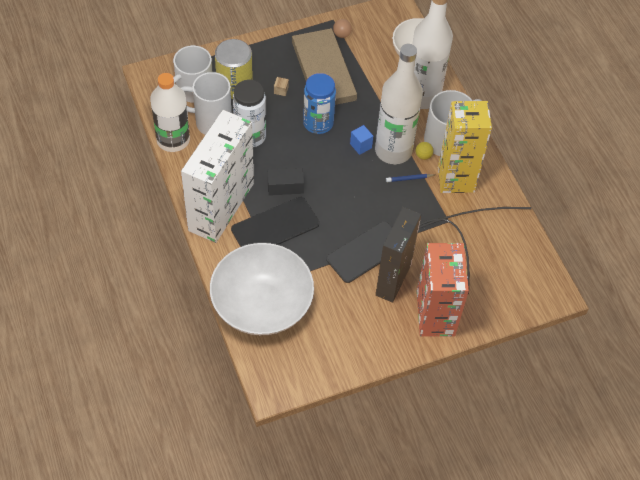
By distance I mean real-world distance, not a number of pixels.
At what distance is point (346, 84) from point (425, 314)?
58.7 centimetres

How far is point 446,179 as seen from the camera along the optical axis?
2.217 meters

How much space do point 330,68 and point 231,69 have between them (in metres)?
0.228

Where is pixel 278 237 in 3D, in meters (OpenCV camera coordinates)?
(-0.079, -0.005, 2.178)

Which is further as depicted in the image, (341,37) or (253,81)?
(341,37)

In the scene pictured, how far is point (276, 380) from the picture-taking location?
6.674 ft

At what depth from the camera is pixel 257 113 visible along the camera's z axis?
2204mm

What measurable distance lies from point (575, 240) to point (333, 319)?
1194mm

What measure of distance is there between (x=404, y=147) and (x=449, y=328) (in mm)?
393

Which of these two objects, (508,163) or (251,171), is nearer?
(251,171)

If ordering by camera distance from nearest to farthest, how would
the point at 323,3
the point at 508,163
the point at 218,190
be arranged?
the point at 218,190 < the point at 508,163 < the point at 323,3

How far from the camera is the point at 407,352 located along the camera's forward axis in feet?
6.798

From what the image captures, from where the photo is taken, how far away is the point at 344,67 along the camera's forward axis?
2388mm

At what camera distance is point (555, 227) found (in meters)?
3.103

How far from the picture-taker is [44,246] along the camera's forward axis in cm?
301.6

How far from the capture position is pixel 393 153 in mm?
2257

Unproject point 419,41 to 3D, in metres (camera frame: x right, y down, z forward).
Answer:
(0.193, -0.385, 2.213)
